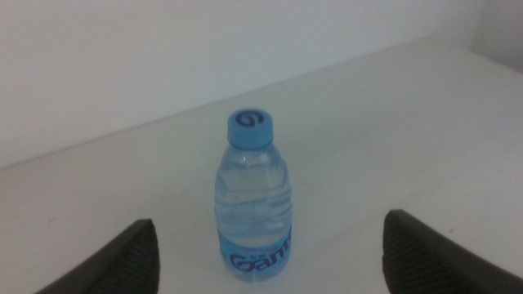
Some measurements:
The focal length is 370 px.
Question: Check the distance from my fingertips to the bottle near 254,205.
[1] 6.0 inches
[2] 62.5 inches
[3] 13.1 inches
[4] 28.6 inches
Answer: [1] 6.0 inches

